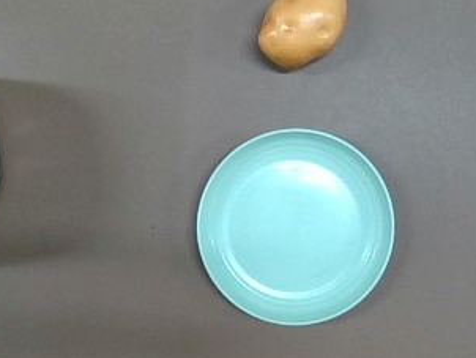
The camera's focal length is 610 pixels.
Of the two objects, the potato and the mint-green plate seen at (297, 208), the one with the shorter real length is the potato.
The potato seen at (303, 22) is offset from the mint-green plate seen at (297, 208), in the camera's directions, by 0.3 cm right, 16.6 cm up and 7.0 cm back.
